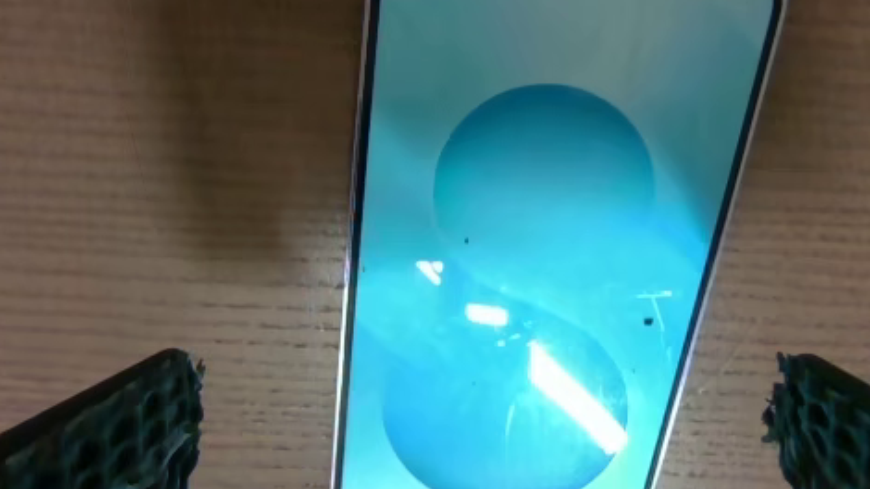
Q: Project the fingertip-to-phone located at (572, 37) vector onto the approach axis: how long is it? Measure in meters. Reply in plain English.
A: It's 0.031 m.
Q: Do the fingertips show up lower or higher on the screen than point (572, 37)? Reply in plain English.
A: The fingertips are lower in the photo.
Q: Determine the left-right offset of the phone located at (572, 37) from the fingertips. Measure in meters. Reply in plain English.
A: About 0.016 m to the right.
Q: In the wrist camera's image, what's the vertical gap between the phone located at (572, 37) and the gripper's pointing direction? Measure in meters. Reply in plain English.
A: That's 0.049 m up, gripper frame.
